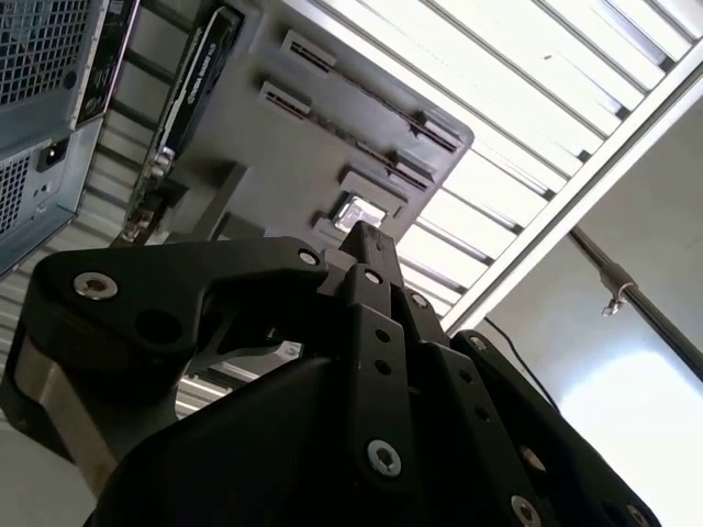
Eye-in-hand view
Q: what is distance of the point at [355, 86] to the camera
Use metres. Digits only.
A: 0.313
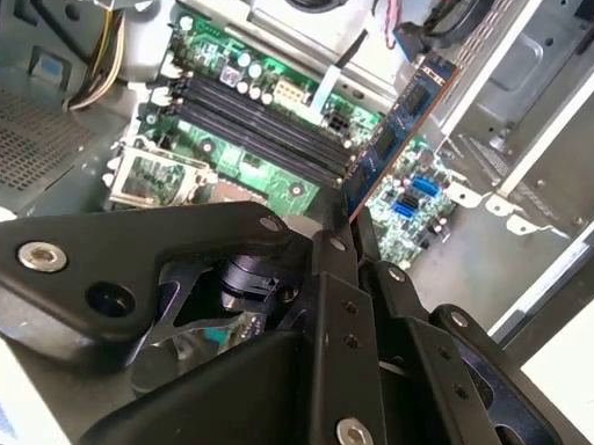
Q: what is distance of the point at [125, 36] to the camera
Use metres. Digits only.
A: 0.323
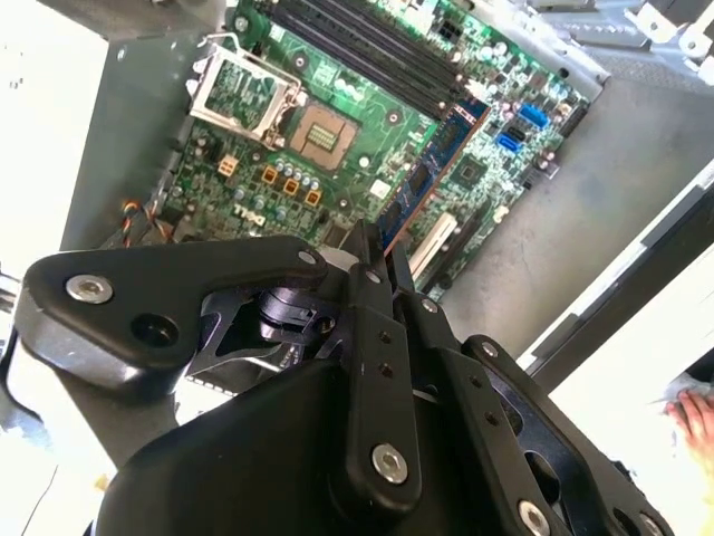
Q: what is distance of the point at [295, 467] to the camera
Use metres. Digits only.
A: 0.064
